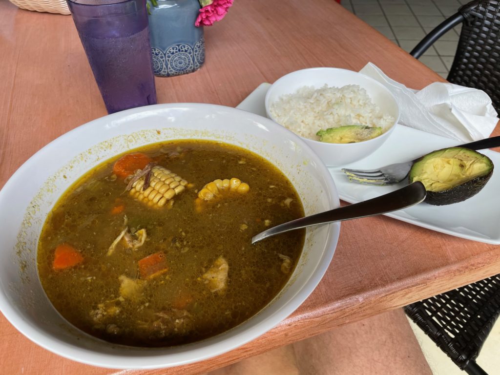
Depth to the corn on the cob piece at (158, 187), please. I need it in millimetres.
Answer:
The depth is 384 millimetres.
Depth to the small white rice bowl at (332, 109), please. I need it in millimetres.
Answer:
The depth is 463 millimetres.
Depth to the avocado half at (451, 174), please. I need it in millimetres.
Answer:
The depth is 385 millimetres.
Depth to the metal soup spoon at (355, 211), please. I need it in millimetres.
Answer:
The depth is 306 millimetres.
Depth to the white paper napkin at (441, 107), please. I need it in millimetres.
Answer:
The depth is 477 millimetres.
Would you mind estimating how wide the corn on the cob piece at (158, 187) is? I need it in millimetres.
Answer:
The corn on the cob piece at (158, 187): about 45 millimetres.
